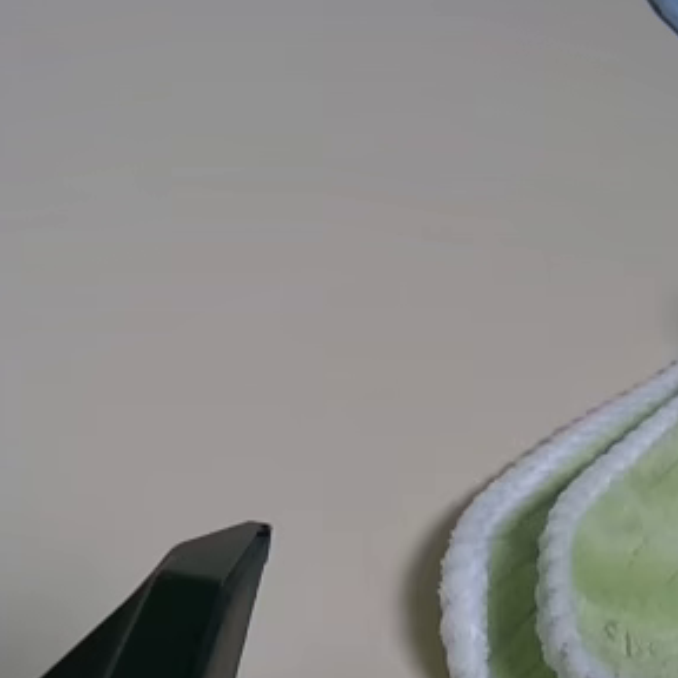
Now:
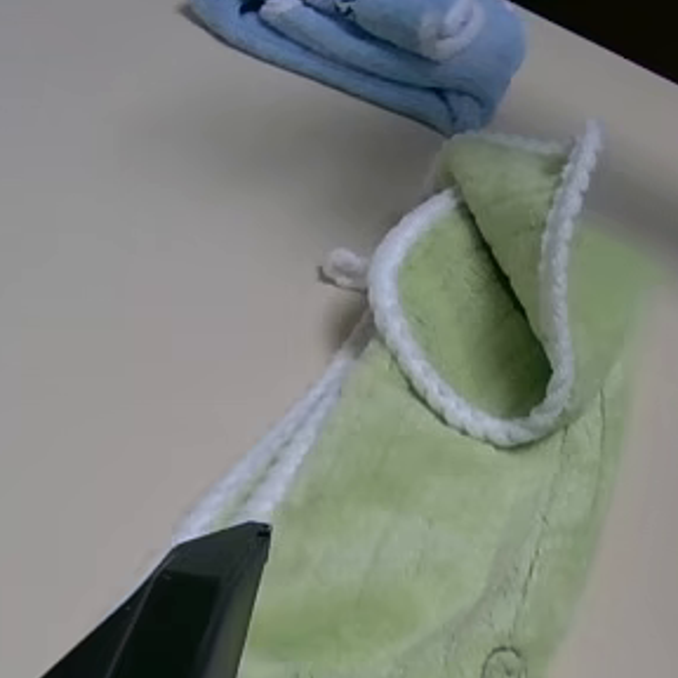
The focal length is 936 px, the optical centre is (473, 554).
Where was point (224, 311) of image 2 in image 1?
[607, 272]
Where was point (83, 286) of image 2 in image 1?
[500, 204]
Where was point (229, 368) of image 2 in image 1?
[599, 325]
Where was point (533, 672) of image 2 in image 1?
out of view
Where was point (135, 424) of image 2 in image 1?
[514, 346]
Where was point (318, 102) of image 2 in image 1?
out of view
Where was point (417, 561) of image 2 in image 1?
out of view
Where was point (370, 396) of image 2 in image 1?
out of view
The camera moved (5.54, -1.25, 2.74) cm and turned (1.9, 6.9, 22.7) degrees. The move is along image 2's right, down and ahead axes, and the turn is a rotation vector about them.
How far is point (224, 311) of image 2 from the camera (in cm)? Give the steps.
Match in image 1: (607, 272)
Lens distortion: small
With the camera's turn undone = (607, 272) rotated by (-1.9, -6.9, -22.7) degrees = (384, 298)
Disparity in x = 384 - 224 = 160 px
Pixels from centre = 384 - 473 = -89 px
Depth = (focal length × move right - pixels from centre × move ahead) / disparity = (936 × 5.54 - (-89) × 2.74) / 160 = (5185.44 - (-243.86)) / 160 = 5429.3 / 160 = 33.9 cm
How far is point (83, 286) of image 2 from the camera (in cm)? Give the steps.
Match in image 1: (500, 204)
Lens distortion: small
With the camera's turn undone = (500, 204) rotated by (-1.9, -6.9, -22.7) degrees = (259, 273)
Disparity in x = 259 - 83 = 176 px
Pixels from centre = 259 - 473 = -214 px
Depth = (focal length × move right - pixels from centre × move ahead) / disparity = (936 × 5.54 - (-214) × 2.74) / 176 = (5185.44 - (-586.36)) / 176 = 5771.8 / 176 = 32.8 cm
